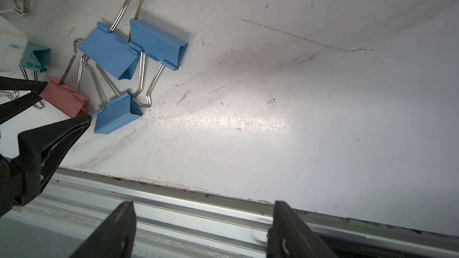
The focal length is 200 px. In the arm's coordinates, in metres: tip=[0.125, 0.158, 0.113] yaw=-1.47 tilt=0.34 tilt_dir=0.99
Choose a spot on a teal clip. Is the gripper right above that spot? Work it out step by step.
Teal clip: at (35, 53)
Going straight down, the gripper lands at: (233, 129)
Gap right in the image: about -0.220 m
Gap up in the image: about 0.063 m
Image right, in the arm's axes = (cos(yaw), sin(yaw)) = (cos(-1.47), sin(-1.47)) = (0.101, -0.995)
Image up, in the arm's axes = (-sin(yaw), cos(yaw)) = (0.995, 0.101)
Move = gap right * image right + gap up * image up = -0.220 * (0.101, -0.995) + 0.063 * (0.995, 0.101) = (0.040, 0.225) m
Target = tip + move = (0.125, 0.158) + (0.040, 0.225) = (0.165, 0.383) m
Length of the move = sqrt(0.040^2 + 0.225^2) = 0.229 m
Lined up (within 0.02 m)? 0.229 >= 0.02, so no
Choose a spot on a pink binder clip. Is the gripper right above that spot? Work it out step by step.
Pink binder clip: at (61, 95)
Going straight down, the gripper lands at: (233, 129)
Gap right in the image: about -0.195 m
Gap up in the image: about 0.021 m
Image right, in the arm's axes = (cos(yaw), sin(yaw)) = (cos(-1.47), sin(-1.47)) = (0.101, -0.995)
Image up, in the arm's axes = (-sin(yaw), cos(yaw)) = (0.995, 0.101)
Move = gap right * image right + gap up * image up = -0.195 * (0.101, -0.995) + 0.021 * (0.995, 0.101) = (0.001, 0.196) m
Target = tip + move = (0.125, 0.158) + (0.001, 0.196) = (0.126, 0.354) m
Length of the move = sqrt(0.001^2 + 0.196^2) = 0.196 m
Lined up (within 0.02 m)? 0.196 >= 0.02, so no
